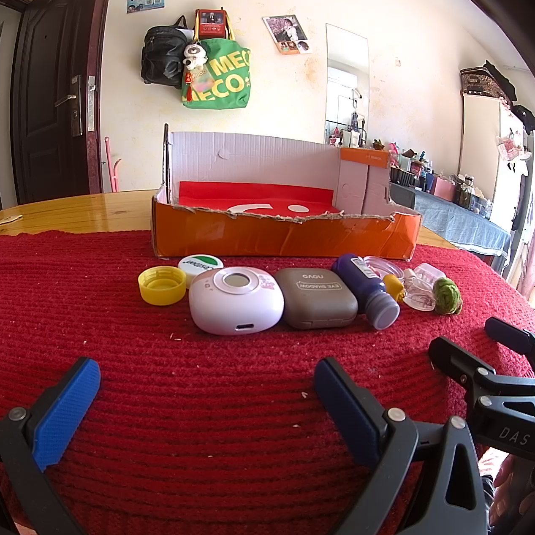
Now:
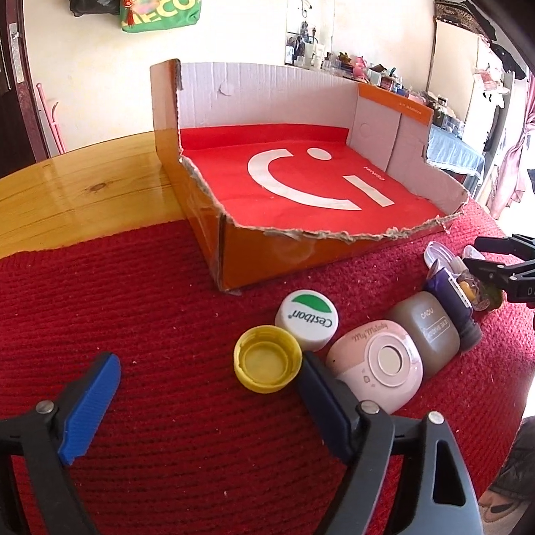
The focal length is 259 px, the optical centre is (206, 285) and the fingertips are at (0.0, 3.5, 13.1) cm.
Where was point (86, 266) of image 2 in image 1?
[89, 240]
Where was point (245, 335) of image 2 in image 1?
[151, 270]
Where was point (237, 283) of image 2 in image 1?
[166, 252]
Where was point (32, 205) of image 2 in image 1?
[72, 215]
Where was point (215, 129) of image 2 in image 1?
[212, 184]
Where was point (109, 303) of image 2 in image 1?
[90, 254]
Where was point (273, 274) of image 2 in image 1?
[194, 247]
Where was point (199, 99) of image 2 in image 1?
[202, 160]
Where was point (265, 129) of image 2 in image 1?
[255, 187]
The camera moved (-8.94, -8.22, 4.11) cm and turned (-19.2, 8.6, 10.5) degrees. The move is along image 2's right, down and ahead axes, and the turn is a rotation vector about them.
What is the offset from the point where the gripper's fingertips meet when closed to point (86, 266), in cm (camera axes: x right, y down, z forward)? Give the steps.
Same point in image 1: (89, 240)
Lens distortion: large, but it has little effect on this depth
Without the rotation = (89, 240) rotated by (19.2, -8.6, -10.5) degrees = (4, 165)
Parallax in y = 165 − 266 = -101 px
Pixels from centre = 165 − 285 = -120 px
Depth = (focal length × move down − pixels from centre × move ahead) / parallax = (259 × (-8.22) − (-120) × 4.11) / (-101) = (-2128.98 − (-493.2)) / (-101) = -1635.78 / (-101) = 16.2 cm
Right of the camera ≈ -8.1 cm
Down from the camera ≈ -1.3 cm
Offset = (right, down, depth) − fingertips = (-8.1, -1.3, 16.2) − (0.0, 3.5, 13.1) = (-8.1, -4.8, 3.1) cm
If I closed now, would that point be between the fingertips? no
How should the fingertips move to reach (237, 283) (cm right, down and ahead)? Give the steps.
Same point in image 1: (166, 252)
Lens distortion: small
Without the rotation = (166, 252) rotated by (19.2, -8.6, -10.5) degrees = (103, 167)
Parallax in x = 103 − 237 = -134 px
Pixels from centre = 103 − 206 = -103 px
Depth = (focal length × move right − pixels from centre × move ahead) / parallax = (259 × (-8.94) − (-103) × 4.11) / (-134) = (-2315.46 − (-423.33)) / (-134) = -1892.13 / (-134) = 14.1 cm
Right of the camera = (x − centre x) × depth / focal length = (237 − 206) × 14.1 / 259 = 1.7 cm
Down from the camera = (y − centre y) × depth / focal length = (283 − 285) × 14.1 / 259 = -0.1 cm
Offset = (right, down, depth) − fingertips = (1.7, -0.1, 14.1) − (0.0, 3.5, 13.1) = (1.7, -3.6, 1.0) cm
If I closed now, would that point be between the fingertips? no
